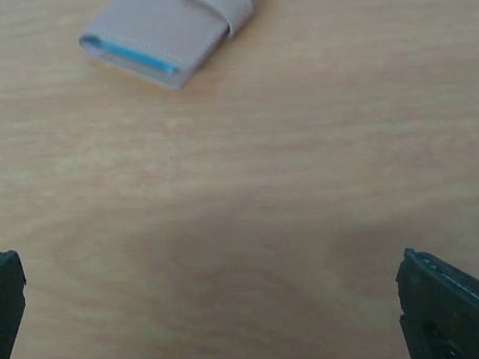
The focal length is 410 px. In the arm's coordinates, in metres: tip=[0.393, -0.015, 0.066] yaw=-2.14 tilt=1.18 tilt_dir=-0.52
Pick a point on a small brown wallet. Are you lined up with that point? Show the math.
Small brown wallet: at (190, 3)
Where the gripper would land if it went straight down: (232, 341)
Gap right in the image ~ -0.015 m
Gap up in the image ~ 0.171 m
Image right, in the arm's axes = (cos(yaw), sin(yaw)) = (cos(-2.14), sin(-2.14)) = (-0.539, -0.842)
Image up, in the arm's axes = (-sin(yaw), cos(yaw)) = (0.842, -0.539)
Move = gap right * image right + gap up * image up = -0.015 * (-0.539, -0.842) + 0.171 * (0.842, -0.539) = (0.152, -0.080) m
New position = tip + move = (0.393, -0.015) + (0.152, -0.080) = (0.545, -0.095) m
Distance to move = sqrt(0.152**2 + (-0.080)**2) = 0.172 m
Lined up (within 0.02 m)? 0.172 >= 0.02, so no
